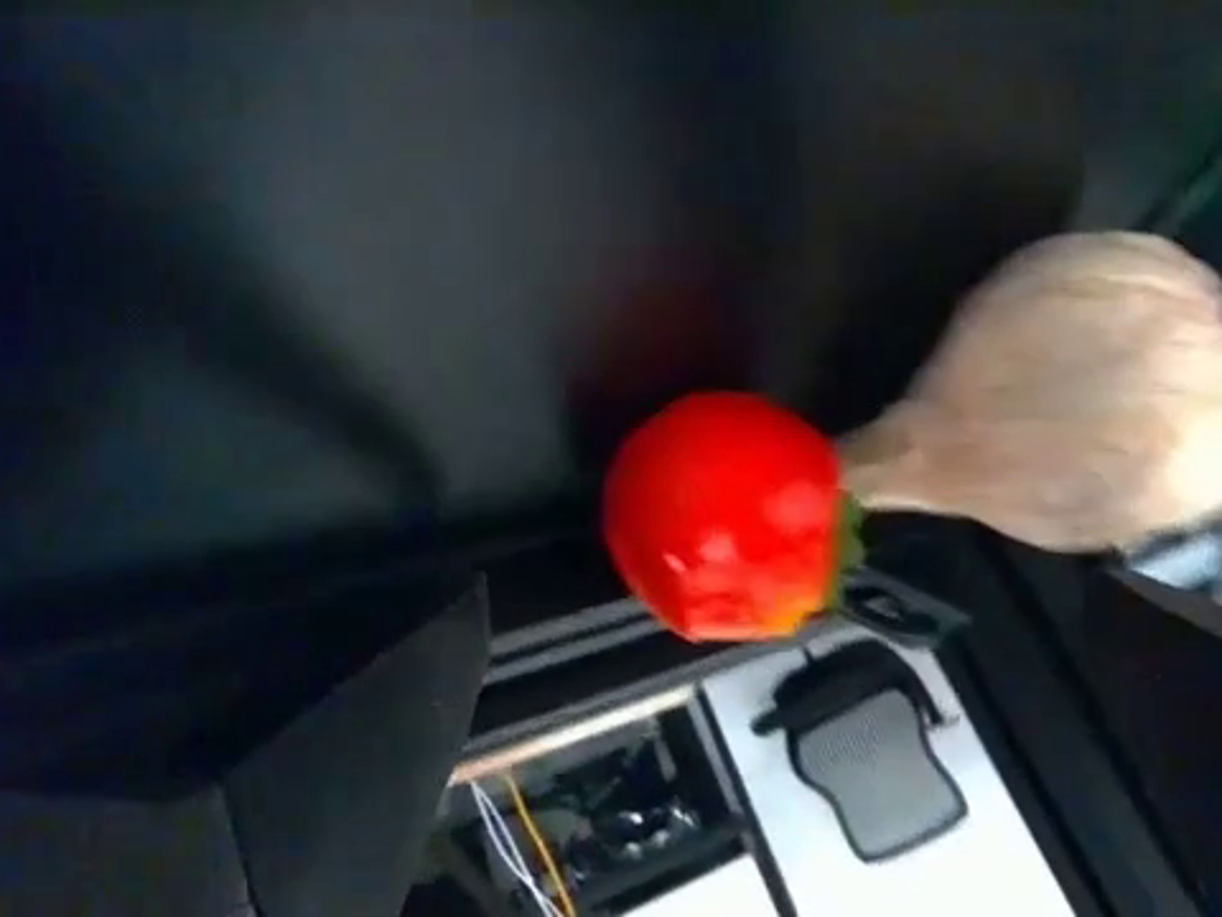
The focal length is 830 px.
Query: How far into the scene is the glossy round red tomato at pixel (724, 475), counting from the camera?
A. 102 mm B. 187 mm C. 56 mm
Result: A.
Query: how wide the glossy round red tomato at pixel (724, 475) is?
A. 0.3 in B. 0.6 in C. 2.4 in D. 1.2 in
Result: D.
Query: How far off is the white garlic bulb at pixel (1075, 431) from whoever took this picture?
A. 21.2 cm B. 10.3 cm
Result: B.
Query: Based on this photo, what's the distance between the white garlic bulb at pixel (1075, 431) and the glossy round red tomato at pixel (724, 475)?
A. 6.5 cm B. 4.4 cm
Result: B.
